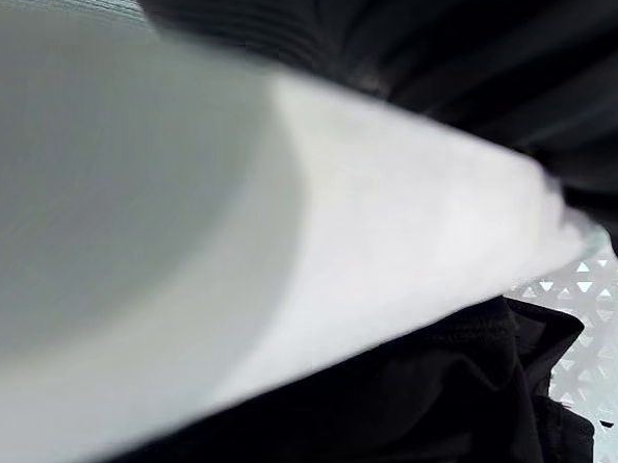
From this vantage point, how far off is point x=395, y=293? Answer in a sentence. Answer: As far as I can tell, point x=395, y=293 is 2.1 in from the camera.
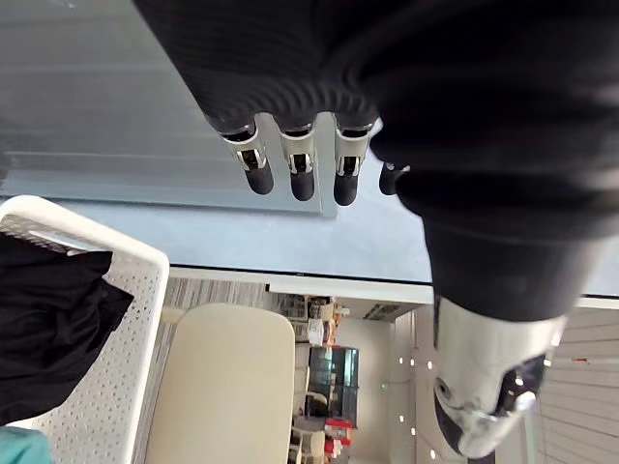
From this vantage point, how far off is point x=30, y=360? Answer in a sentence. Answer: As far as I can tell, point x=30, y=360 is 10.4 in from the camera.
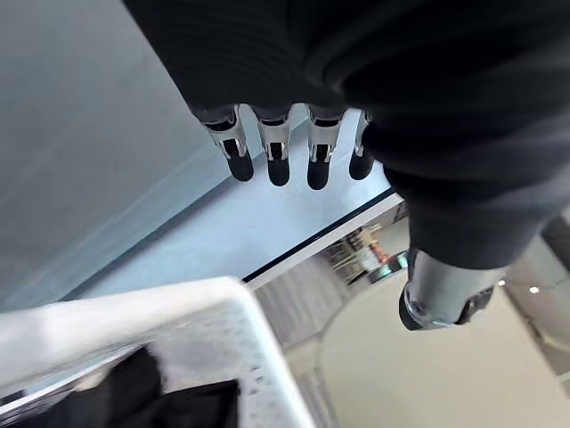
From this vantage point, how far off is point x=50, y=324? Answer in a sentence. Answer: As far as I can tell, point x=50, y=324 is 2.8 in from the camera.
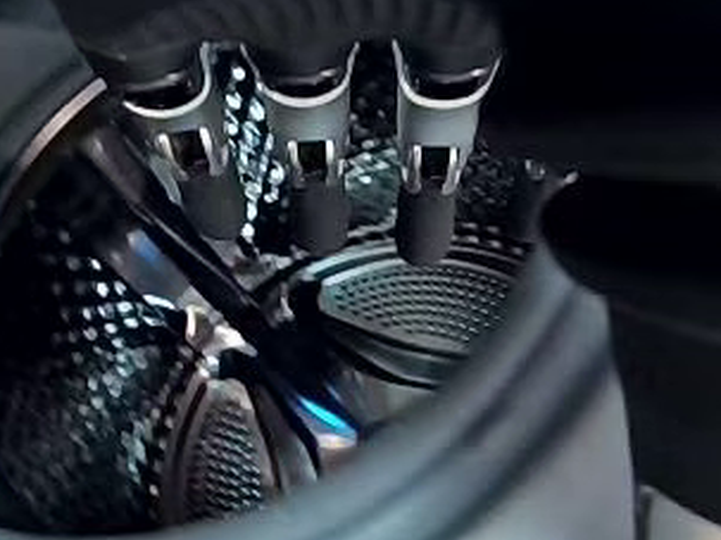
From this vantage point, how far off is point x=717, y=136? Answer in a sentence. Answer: As far as I can tell, point x=717, y=136 is 2.1 in from the camera.
